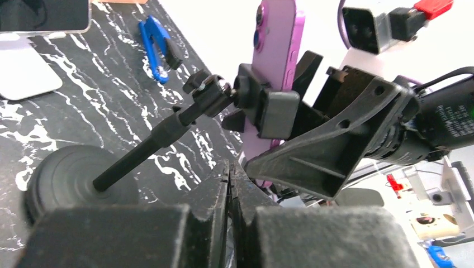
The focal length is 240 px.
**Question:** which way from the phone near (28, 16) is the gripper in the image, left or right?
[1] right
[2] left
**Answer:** [1] right

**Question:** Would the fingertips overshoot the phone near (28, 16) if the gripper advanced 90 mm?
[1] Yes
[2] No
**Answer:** [2] No

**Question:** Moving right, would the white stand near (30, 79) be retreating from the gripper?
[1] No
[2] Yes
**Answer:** [1] No

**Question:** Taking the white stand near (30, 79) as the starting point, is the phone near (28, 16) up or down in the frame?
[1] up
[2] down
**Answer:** [1] up

